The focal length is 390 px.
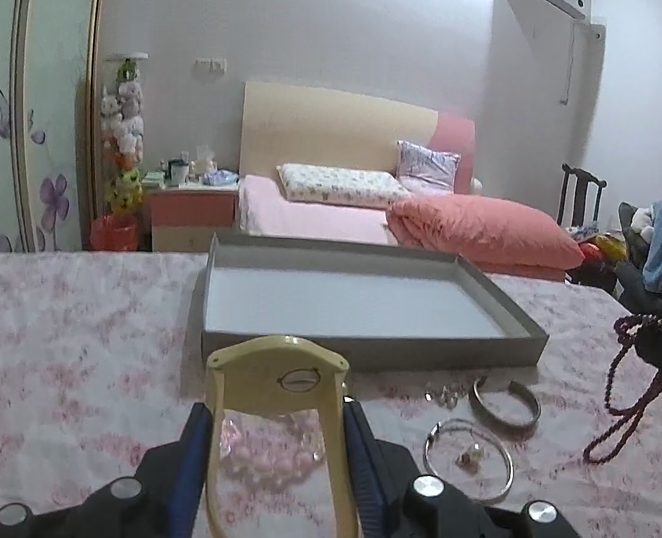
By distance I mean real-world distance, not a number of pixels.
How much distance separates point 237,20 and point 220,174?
0.914m

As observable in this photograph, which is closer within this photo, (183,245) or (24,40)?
(24,40)

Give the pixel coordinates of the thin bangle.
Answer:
[468, 464]

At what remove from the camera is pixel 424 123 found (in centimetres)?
227.2

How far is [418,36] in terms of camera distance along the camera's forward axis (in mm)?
2101

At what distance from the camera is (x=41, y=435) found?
7.09 inches

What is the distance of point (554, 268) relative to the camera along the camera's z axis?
136.8cm

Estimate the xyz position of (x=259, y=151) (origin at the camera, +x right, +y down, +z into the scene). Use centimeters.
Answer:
(-38.1, -66.0, 211.0)

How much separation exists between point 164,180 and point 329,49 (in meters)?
1.191

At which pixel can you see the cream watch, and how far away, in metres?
(280, 380), 0.120 metres

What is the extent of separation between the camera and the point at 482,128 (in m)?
2.436

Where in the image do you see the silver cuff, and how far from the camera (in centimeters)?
(504, 406), 29.1 centimeters

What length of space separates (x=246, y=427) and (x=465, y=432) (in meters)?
0.157

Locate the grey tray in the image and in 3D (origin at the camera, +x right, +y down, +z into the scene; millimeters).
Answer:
(368, 341), at (29, 53, 291)

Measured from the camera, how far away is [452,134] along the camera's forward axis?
2.334m

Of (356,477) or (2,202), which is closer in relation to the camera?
(356,477)

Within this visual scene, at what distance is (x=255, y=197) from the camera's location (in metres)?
1.806

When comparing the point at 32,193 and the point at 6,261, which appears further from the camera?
the point at 32,193

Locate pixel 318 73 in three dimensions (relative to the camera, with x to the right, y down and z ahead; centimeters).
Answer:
(-3.9, -113.3, 207.5)

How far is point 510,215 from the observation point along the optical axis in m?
1.383

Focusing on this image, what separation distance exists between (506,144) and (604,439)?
269.2 cm
